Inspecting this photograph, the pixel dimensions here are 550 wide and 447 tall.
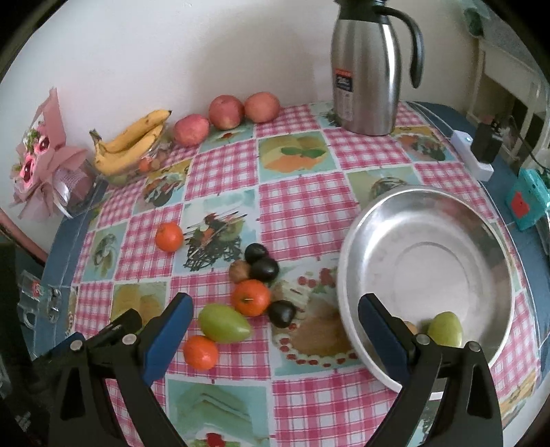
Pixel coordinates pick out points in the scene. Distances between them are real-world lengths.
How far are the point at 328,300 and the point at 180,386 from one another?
0.186 m

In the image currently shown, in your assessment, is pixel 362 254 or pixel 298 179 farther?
pixel 298 179

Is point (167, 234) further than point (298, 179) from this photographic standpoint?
No

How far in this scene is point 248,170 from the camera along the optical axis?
0.312 metres

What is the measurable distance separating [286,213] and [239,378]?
19.6 cm

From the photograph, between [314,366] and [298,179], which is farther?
[298,179]

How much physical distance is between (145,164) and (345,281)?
1.410 feet

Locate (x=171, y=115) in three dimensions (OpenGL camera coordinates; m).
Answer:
(-0.243, 0.284, -0.394)

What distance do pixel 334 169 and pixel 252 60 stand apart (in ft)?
0.988

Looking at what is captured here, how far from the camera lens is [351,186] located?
0.263 meters

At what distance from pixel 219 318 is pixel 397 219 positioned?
21.9 centimetres

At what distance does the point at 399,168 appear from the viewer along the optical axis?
263 mm

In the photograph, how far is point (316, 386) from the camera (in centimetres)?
15.5

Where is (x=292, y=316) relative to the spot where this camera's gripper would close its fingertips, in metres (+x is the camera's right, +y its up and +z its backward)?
(0.015, -0.037, -0.054)

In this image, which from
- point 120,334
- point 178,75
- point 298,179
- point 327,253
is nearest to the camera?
point 120,334

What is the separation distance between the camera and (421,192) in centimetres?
20.3

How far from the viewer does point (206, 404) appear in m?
0.156

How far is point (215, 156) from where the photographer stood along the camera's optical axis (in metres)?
0.348

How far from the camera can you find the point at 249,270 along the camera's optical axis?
207 millimetres

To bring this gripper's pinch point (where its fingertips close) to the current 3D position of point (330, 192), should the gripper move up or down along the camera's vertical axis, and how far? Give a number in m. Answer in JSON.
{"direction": "up", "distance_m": 0.094}

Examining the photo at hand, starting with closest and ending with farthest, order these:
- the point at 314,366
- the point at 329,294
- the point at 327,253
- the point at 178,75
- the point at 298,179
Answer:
1. the point at 314,366
2. the point at 329,294
3. the point at 327,253
4. the point at 298,179
5. the point at 178,75

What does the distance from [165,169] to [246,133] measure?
0.588 ft

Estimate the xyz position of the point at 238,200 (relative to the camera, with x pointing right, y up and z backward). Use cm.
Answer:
(-5.0, 4.9, -28.7)

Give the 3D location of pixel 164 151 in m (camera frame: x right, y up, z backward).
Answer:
(-0.231, 0.180, -0.375)

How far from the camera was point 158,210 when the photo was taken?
1.019ft

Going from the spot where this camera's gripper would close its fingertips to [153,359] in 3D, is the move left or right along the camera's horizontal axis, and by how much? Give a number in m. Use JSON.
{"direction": "left", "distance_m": 0.048}

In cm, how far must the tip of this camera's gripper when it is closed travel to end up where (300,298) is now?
8.3
